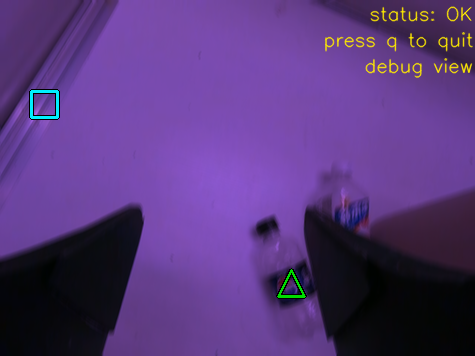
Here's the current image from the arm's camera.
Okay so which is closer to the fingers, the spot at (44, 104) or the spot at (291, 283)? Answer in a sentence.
The spot at (291, 283) is nearer.
